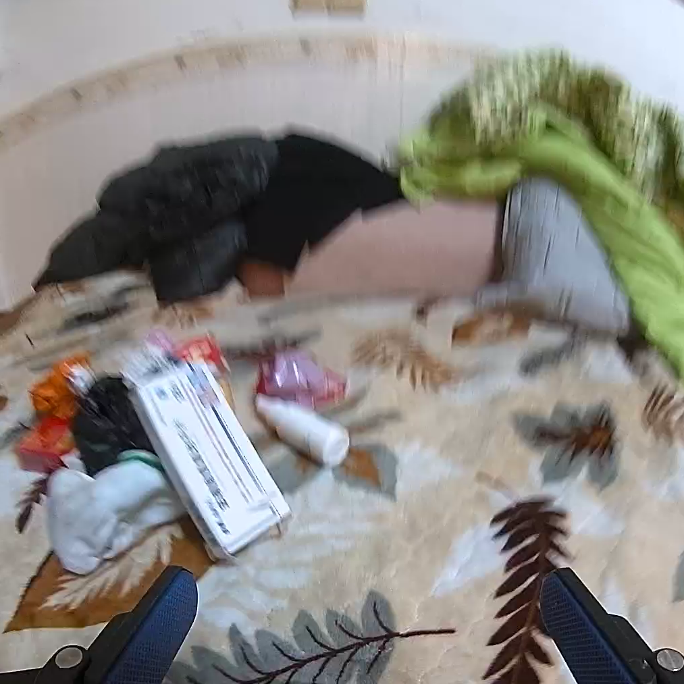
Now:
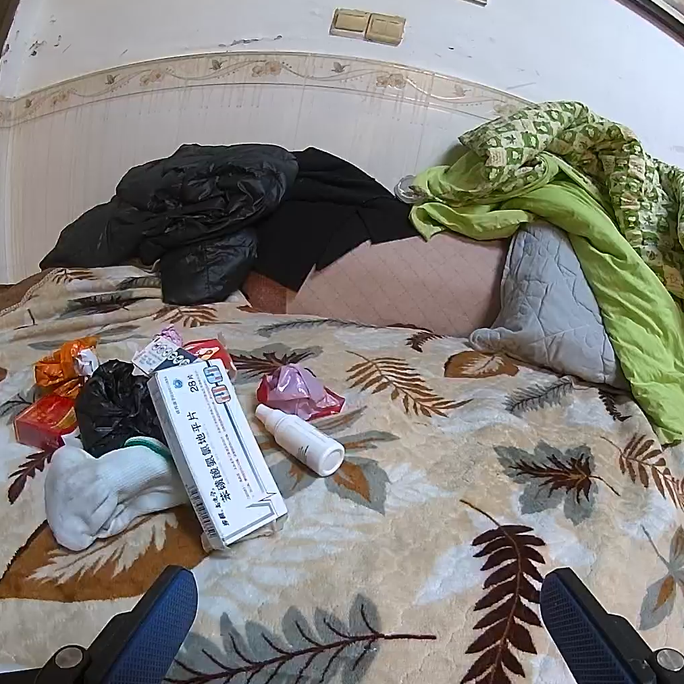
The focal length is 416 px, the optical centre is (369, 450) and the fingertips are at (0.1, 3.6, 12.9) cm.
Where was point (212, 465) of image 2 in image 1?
[206, 473]
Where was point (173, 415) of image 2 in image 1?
[159, 427]
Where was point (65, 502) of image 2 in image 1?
[66, 526]
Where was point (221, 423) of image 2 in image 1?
[211, 428]
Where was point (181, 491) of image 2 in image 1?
[179, 503]
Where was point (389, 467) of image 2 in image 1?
[399, 448]
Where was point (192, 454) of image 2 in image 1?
[183, 464]
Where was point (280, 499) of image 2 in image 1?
[281, 498]
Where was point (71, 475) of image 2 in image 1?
[68, 500]
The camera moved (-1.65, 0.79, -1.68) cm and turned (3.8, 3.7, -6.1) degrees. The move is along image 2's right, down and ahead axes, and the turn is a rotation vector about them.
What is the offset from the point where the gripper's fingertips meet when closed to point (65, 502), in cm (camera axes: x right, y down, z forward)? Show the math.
Match in image 1: (66, 526)
Lens distortion: too large to triangulate
Depth ~ 19.8 cm
Right of the camera ~ -18.1 cm
Down from the camera ~ 3.1 cm
Offset = (right, down, depth) - fingertips = (-18.1, 3.1, 19.8) - (0.1, 3.6, 12.9) = (-18.2, -0.5, 6.9) cm
Would closing now pinch that exact spot? no
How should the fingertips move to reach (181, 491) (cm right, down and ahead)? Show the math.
Match in image 1: (179, 503)
Lens distortion: significant, but it mostly cancels in the depth
With the camera's turn undone = (179, 503) rotated by (-3.8, -3.7, 6.1) degrees = (137, 511)
Disparity in x = 137 - 181 = -44 px
Pixels from centre = 137 - 369 = -232 px
Depth = (focal length * move right - pixels from centre * move ahead) / disparity = (416 * (-1.65) - (-232) * (-1.68)) / (-44) = (-686.4 - 389.76) / (-44) = -1076.16 / (-44) = 24.5 cm
Right of the camera ~ -12.0 cm
Down from the camera ~ 2.7 cm
Offset = (right, down, depth) - fingertips = (-12.0, 2.7, 24.5) - (0.1, 3.6, 12.9) = (-12.1, -0.9, 11.6) cm
Would closing now pinch that exact spot? no
